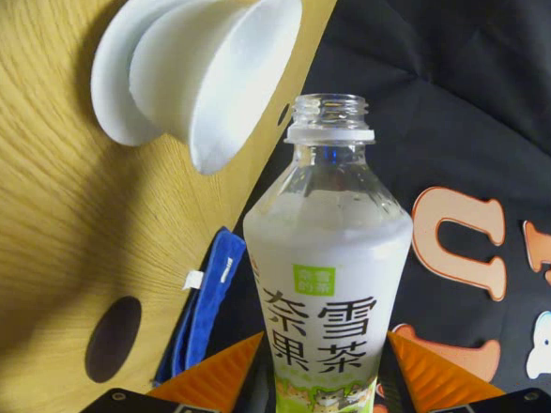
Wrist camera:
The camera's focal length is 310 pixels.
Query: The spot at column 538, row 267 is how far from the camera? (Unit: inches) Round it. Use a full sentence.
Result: The camera sees the spot at column 538, row 267 at a depth of 25 inches.
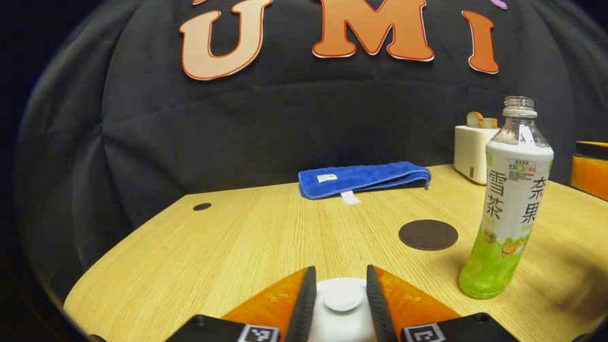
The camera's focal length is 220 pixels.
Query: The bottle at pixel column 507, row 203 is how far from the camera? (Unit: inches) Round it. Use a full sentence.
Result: The camera sees the bottle at pixel column 507, row 203 at a depth of 4 inches.
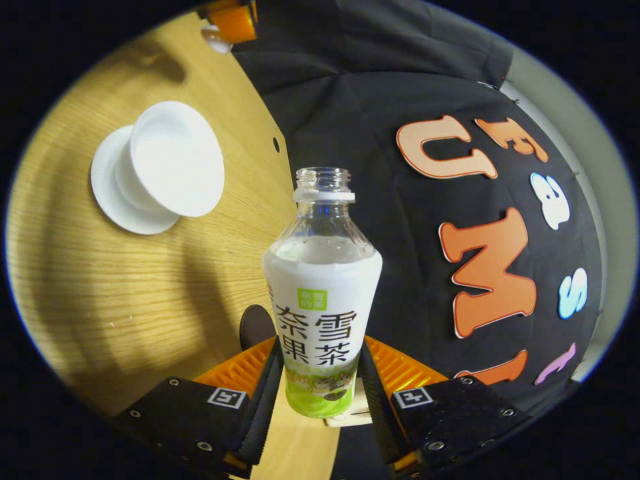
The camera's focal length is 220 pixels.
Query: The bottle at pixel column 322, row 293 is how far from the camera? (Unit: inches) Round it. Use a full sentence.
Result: The camera sees the bottle at pixel column 322, row 293 at a depth of 3 inches.
